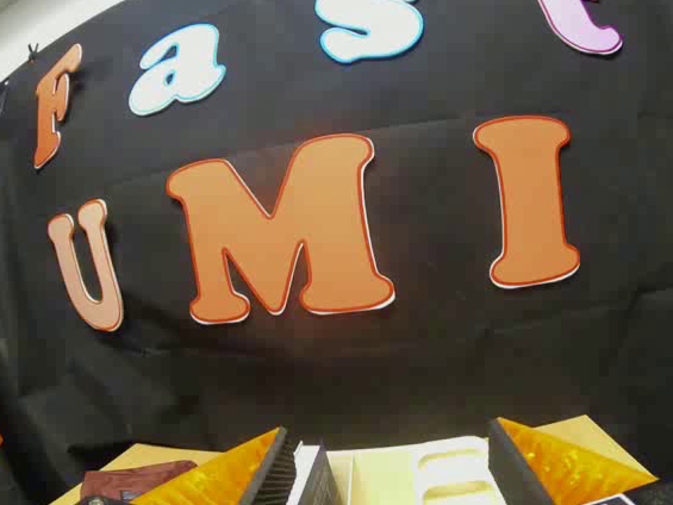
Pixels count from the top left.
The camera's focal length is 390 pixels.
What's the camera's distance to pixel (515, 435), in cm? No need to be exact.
11 cm

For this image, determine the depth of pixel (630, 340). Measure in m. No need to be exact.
0.58 m

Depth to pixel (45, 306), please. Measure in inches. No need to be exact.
31 in

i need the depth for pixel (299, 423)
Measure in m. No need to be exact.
0.71 m

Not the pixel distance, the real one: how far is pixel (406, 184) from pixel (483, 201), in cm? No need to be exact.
13 cm

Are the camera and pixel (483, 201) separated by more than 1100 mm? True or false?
False

